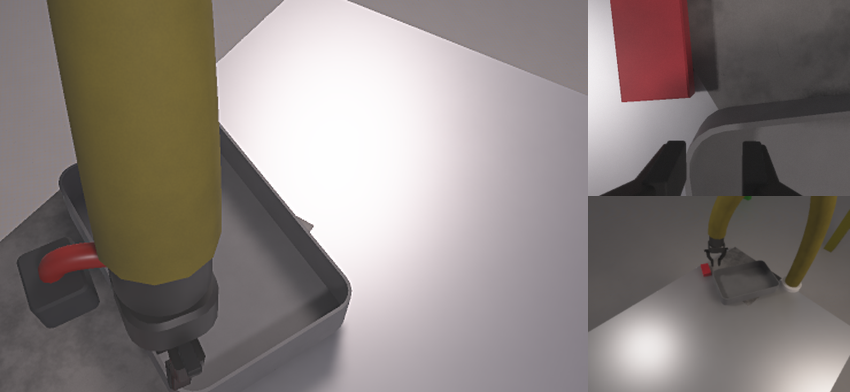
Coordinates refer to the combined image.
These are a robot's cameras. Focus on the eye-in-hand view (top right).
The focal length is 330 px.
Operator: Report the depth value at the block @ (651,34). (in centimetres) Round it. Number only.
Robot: 19
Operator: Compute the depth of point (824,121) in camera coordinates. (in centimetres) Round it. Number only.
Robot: 20
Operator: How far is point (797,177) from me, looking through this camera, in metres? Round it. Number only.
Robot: 0.21
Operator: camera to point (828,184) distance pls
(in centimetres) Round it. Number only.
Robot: 21
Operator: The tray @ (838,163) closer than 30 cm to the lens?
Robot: Yes
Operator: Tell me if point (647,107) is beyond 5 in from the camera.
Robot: Yes
